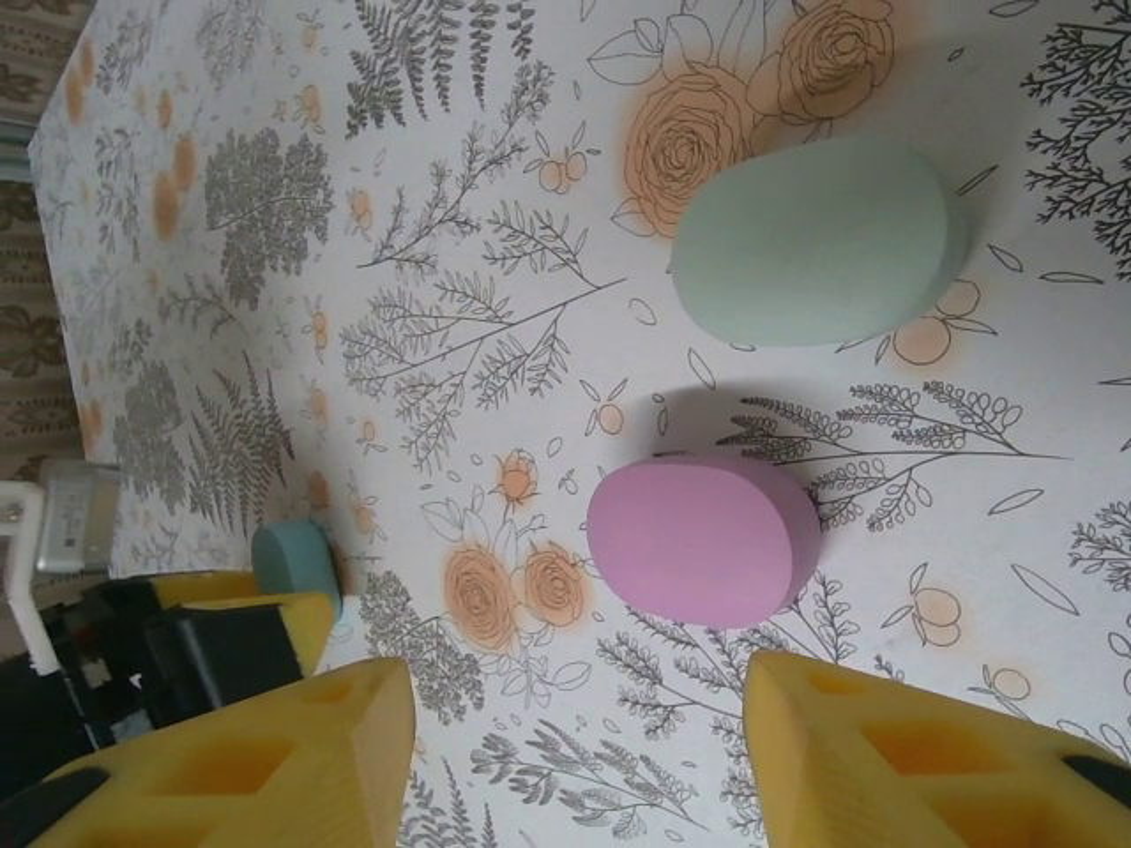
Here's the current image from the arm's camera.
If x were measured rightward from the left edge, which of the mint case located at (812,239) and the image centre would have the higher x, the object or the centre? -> the object
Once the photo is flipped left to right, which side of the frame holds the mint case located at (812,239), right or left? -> left
